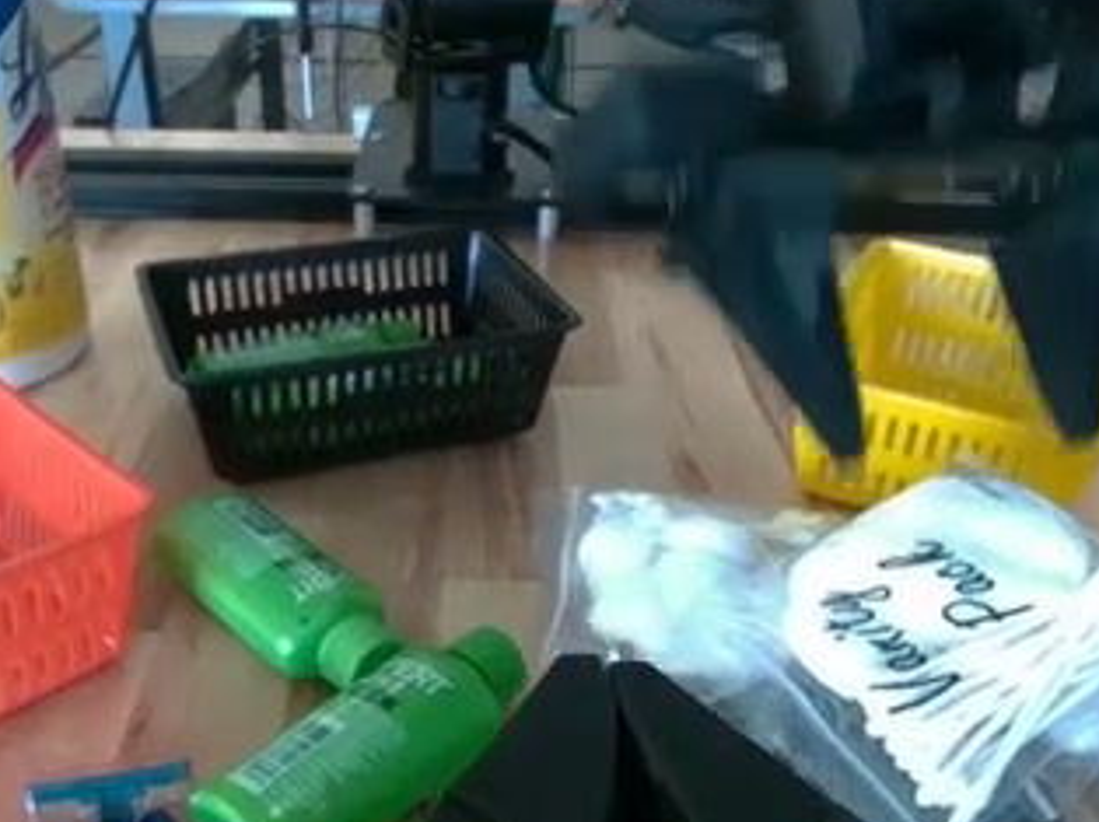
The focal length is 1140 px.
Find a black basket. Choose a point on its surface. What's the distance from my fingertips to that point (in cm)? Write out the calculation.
Where the fingertips would meet: pixel (607, 733), depth ~ 11.0 cm
Black basket: pixel (327, 414), depth ~ 43.1 cm
Ahead = object depth - fingertip depth = 43.1 - 11.0 = 32.1 cm
Right of the fingertips ~ -7.7 cm
Down from the fingertips ~ -6.5 cm
Straight-line distance = sqrt(ahead**2 + right**2 + down**2) = sqrt(32.1**2 + (-7.7)**2 + (-6.5)**2) = 33.6 cm
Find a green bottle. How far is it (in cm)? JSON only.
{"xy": [379, 750], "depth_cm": 29.1}
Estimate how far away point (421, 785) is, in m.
0.296
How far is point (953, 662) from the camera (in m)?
0.279
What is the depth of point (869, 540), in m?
0.312
